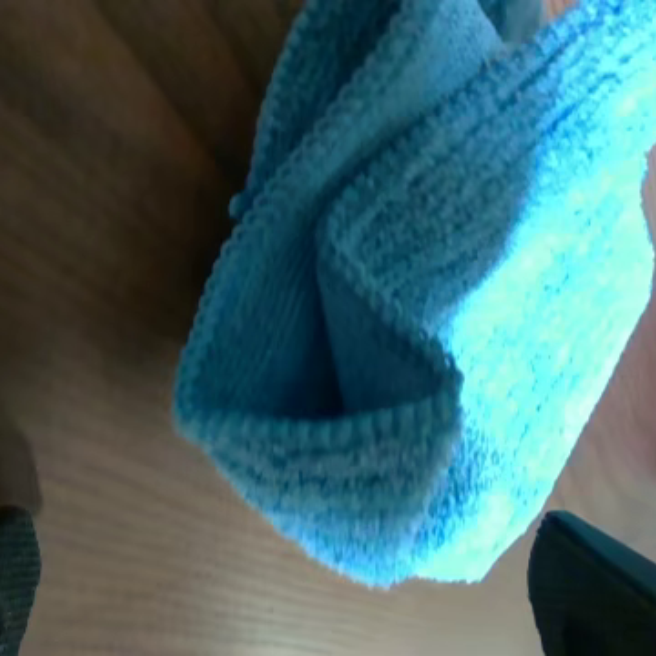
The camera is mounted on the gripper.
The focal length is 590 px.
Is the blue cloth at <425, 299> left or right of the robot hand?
Right.
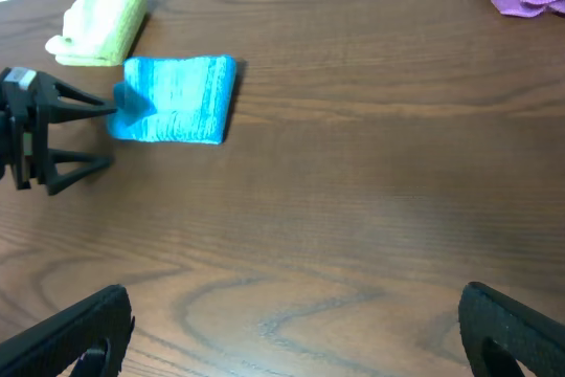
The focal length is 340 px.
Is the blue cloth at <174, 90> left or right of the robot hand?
Left.
